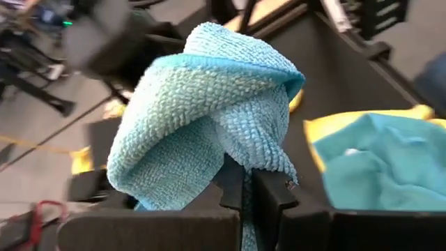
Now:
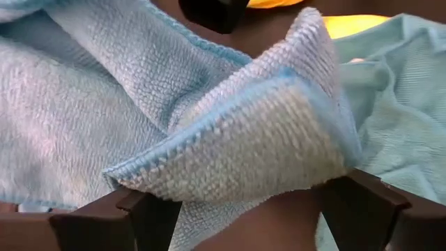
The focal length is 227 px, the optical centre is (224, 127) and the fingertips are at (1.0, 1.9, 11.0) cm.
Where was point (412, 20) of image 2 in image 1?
[376, 116]
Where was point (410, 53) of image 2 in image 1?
[387, 144]
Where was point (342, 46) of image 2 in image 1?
[335, 140]
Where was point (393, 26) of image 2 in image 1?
[365, 120]
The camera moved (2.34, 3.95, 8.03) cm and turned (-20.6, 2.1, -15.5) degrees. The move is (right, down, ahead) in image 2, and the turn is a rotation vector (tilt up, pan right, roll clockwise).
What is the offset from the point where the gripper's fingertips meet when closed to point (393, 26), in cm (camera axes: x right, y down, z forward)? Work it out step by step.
In image 1: (365, 120)
Lens distortion: too large to triangulate
Estimated depth ≈ 24.8 cm
Right of the camera ≈ 18.7 cm
Down from the camera ≈ -11.3 cm
From the fingertips = (right, down, depth) - fingertips = (18.7, -11.3, 24.8) - (1.0, 1.9, 11.0) = (17.7, -13.2, 13.8) cm
Between the fingers? no
